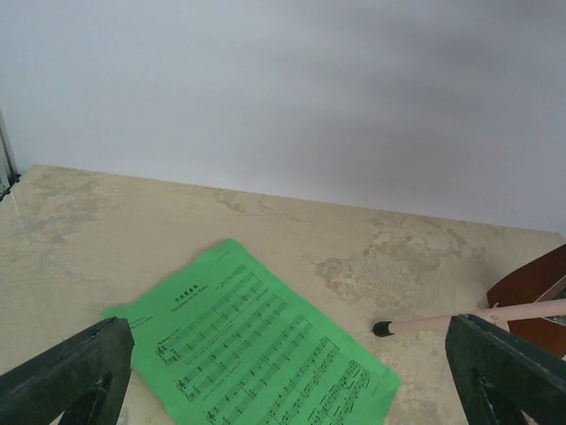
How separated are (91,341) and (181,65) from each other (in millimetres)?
472

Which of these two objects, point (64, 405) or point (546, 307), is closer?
point (64, 405)

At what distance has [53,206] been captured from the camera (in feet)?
1.598

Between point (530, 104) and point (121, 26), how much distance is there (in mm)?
641

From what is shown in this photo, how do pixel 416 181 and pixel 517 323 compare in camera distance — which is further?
pixel 416 181

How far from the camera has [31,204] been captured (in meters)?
0.481

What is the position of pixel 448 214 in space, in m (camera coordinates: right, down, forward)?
(0.350, 0.002, 0.731)

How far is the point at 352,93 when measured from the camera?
53.0 cm

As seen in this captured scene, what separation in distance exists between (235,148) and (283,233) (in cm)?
16.0

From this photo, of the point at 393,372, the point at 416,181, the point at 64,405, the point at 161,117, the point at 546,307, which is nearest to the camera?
the point at 64,405

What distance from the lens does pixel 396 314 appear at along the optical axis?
49.6 centimetres

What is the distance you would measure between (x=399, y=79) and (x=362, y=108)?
0.224 feet

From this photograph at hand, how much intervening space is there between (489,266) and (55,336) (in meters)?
0.685

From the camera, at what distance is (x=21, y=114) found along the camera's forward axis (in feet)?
1.616

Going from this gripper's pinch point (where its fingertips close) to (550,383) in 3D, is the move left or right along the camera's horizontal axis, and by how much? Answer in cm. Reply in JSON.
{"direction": "right", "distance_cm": 4.4}

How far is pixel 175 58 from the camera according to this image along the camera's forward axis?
469 millimetres

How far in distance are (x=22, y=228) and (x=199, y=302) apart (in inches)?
9.99

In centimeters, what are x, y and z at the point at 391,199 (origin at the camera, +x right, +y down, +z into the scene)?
(21.2, -2.8, 68.3)

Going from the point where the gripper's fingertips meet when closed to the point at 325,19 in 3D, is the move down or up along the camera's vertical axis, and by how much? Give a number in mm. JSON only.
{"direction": "up", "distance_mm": 292}

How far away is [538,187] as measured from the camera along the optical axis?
708 millimetres

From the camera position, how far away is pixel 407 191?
2.212 ft

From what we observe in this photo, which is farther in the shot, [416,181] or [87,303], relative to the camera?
[416,181]

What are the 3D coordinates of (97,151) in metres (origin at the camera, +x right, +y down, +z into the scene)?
(-0.296, -0.098, 0.545)

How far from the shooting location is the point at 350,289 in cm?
51.1

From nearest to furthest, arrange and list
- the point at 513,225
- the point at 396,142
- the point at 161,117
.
1. the point at 161,117
2. the point at 396,142
3. the point at 513,225

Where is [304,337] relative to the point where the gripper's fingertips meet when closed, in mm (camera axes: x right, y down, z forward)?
(24, 120, 331)

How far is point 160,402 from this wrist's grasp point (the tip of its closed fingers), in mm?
307
